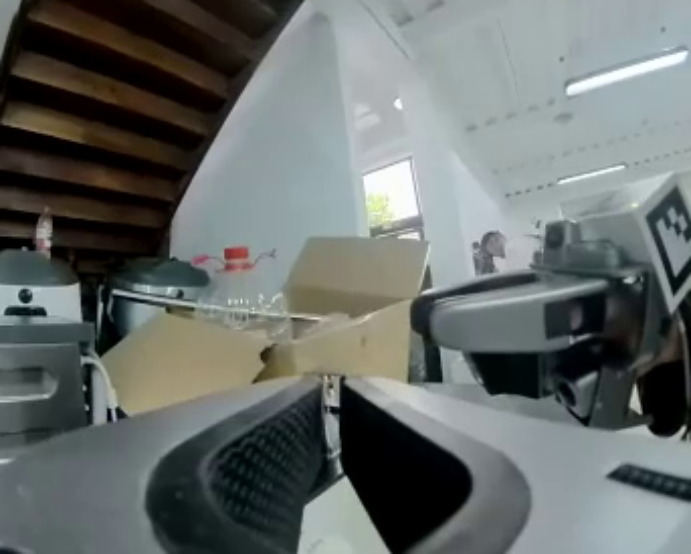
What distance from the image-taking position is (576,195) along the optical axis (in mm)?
5384

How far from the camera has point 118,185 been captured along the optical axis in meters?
1.610

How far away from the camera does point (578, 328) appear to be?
0.497 ft

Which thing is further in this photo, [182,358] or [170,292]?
[170,292]

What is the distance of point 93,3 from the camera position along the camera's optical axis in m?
0.803

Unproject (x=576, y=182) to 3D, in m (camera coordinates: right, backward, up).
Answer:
(4.441, -4.895, 1.643)

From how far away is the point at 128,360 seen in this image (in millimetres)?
618

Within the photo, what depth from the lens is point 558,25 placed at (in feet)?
5.302

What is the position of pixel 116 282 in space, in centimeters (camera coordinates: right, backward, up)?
(-108.7, -124.2, -5.5)

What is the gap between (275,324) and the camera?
74.5 centimetres

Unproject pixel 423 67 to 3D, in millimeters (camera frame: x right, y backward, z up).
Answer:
(620, -1964, 1573)

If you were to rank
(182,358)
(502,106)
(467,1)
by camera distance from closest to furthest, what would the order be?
1. (182,358)
2. (467,1)
3. (502,106)

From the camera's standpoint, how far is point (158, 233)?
84.62 inches

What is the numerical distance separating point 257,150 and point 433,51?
1.609 meters

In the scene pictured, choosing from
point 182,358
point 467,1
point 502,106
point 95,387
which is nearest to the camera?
point 95,387

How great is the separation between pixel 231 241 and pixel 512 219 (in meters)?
6.229

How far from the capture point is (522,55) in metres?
2.003

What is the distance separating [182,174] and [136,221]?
0.504 meters

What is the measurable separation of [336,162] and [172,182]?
53.00 inches

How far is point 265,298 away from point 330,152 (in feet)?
2.979

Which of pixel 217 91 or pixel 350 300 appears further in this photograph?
pixel 217 91

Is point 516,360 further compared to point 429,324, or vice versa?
point 516,360

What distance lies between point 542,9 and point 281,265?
2501mm
